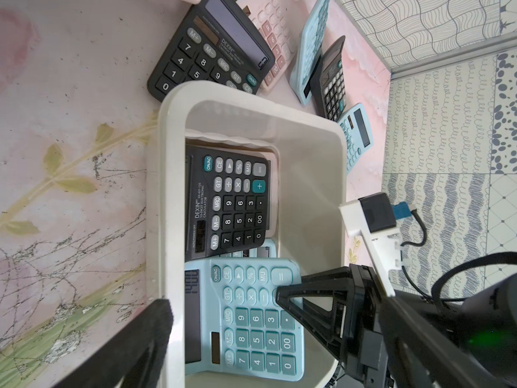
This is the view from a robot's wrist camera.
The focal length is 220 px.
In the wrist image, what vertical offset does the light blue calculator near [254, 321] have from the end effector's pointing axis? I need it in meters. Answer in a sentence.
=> In the gripper's frame, the light blue calculator near [254, 321]'s up/down displacement from the approach line is 0.146 m down.
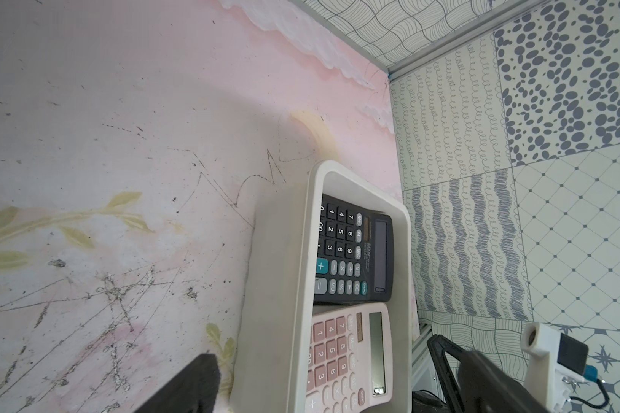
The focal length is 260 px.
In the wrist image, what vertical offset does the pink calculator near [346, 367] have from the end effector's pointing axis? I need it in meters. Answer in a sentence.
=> In the gripper's frame, the pink calculator near [346, 367]'s up/down displacement from the approach line is 0.203 m down.
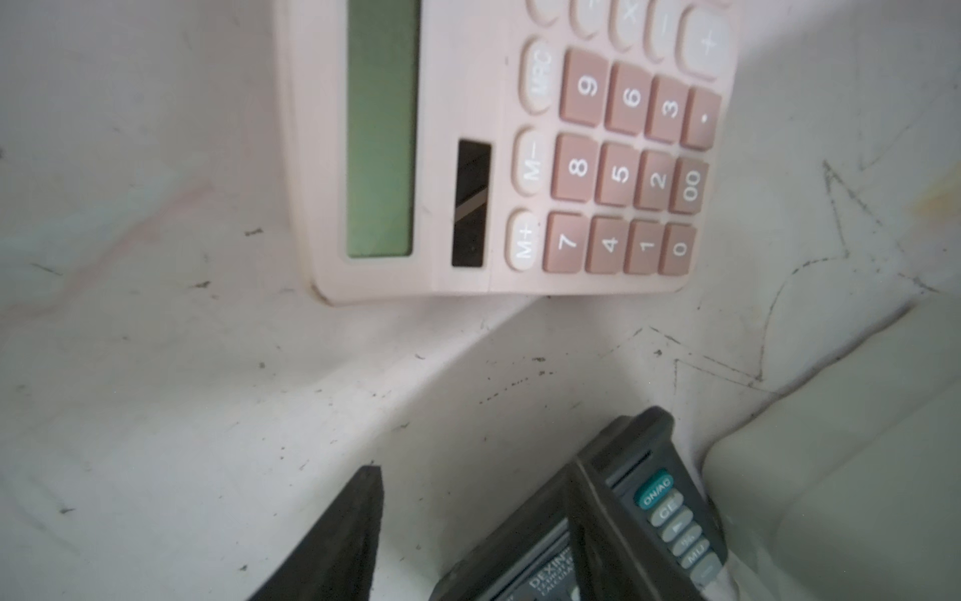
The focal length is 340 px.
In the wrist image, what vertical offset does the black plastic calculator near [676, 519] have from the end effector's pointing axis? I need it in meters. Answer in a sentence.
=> In the gripper's frame, the black plastic calculator near [676, 519]'s up/down displacement from the approach line is 0.049 m down.
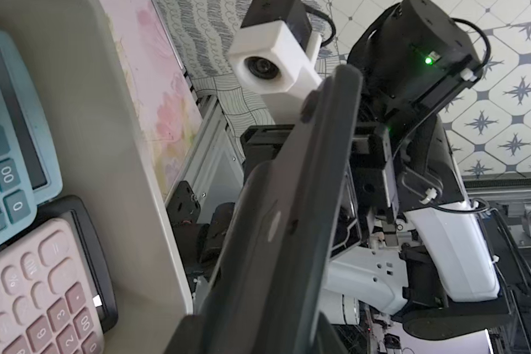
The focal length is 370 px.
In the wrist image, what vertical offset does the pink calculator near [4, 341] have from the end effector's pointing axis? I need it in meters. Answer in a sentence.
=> In the gripper's frame, the pink calculator near [4, 341]'s up/down displacement from the approach line is 0.130 m down.
